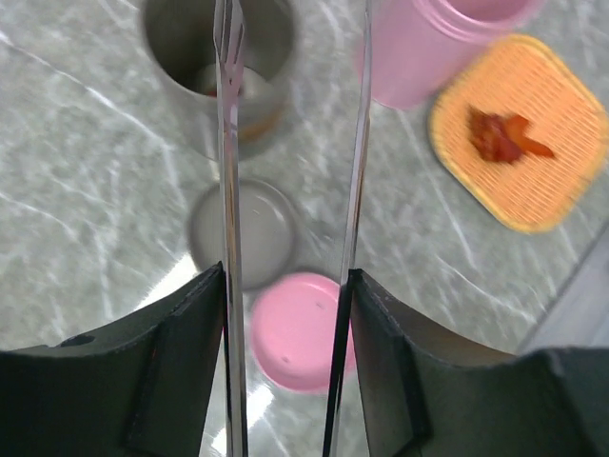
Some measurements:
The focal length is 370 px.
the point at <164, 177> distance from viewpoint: 374 millimetres
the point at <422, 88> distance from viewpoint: 374 millimetres
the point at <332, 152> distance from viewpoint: 407 millimetres
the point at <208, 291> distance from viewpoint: 120 millimetres
